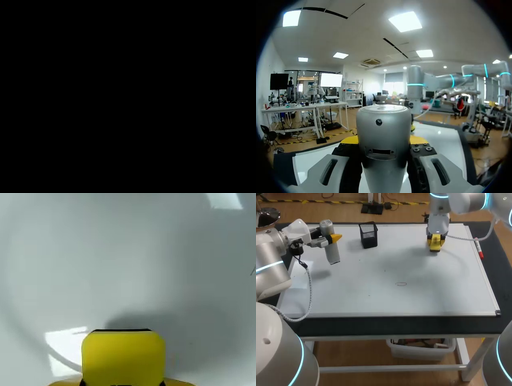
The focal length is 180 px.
depth offset pixel (34, 212) relative to the eraser at (122, 366): 68mm
depth of pixel (132, 193): 156mm
measured depth of pixel (34, 216): 158mm
pixel (160, 348) or pixel (200, 342) farther away: Pixel (200, 342)
